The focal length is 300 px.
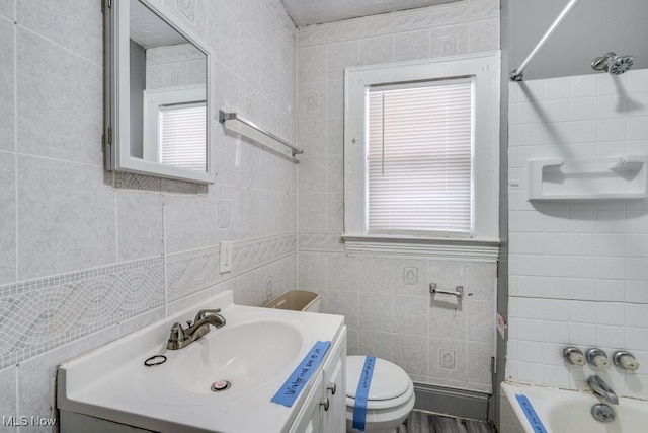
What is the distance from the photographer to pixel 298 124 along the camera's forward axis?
193cm

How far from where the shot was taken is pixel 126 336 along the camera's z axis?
0.78 meters

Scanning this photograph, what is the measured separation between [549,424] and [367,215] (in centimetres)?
126

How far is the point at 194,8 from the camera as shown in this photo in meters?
1.04

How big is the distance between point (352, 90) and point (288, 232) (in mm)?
955

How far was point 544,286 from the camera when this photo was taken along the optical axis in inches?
56.8

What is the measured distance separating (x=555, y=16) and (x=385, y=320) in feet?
5.85

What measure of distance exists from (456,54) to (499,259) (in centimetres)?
116

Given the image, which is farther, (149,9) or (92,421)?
(149,9)

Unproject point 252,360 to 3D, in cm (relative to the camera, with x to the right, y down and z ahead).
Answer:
(-23, 47, 97)

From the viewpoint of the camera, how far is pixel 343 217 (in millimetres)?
1861

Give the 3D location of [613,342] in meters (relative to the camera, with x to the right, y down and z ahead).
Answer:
(1.35, 0.59, 1.38)

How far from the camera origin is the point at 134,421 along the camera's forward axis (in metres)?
0.56

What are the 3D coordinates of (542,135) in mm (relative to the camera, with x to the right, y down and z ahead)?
(1052, -391, 1428)

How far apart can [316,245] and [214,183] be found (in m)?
0.93

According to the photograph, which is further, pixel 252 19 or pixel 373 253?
pixel 373 253

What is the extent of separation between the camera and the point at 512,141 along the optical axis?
4.82 feet

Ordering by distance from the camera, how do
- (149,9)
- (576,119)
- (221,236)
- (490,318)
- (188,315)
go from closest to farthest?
1. (149,9)
2. (188,315)
3. (221,236)
4. (576,119)
5. (490,318)

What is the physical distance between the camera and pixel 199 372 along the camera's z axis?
864 millimetres

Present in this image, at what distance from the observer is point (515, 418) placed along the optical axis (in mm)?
1311

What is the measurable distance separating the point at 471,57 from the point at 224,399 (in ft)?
6.27

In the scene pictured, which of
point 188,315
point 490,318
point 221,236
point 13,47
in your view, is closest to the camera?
point 13,47

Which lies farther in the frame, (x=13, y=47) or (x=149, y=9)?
(x=149, y=9)
